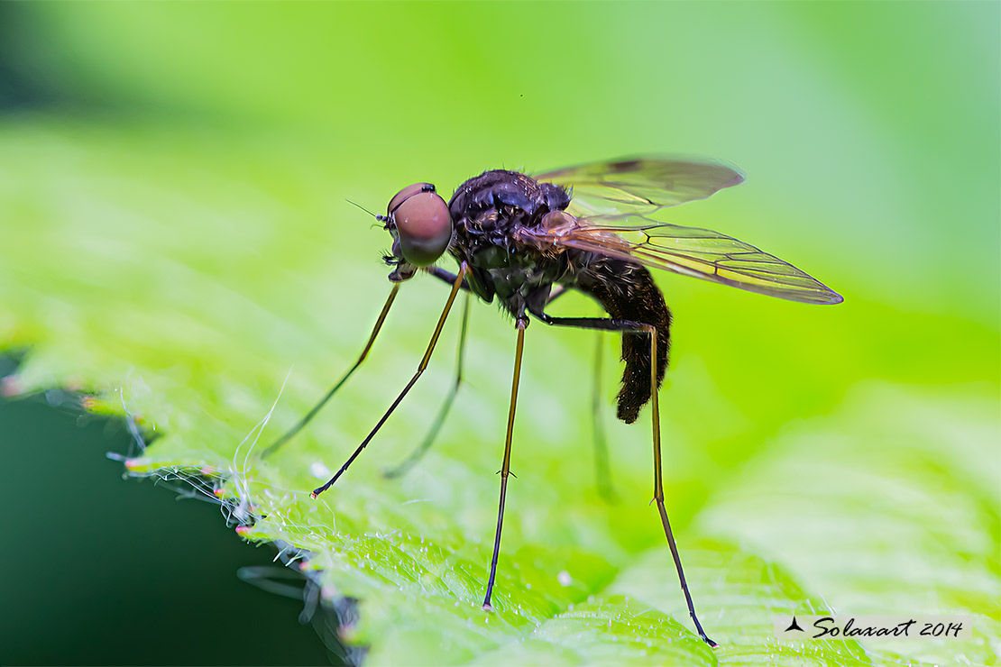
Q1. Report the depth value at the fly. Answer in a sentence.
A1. I'd say 24mm.

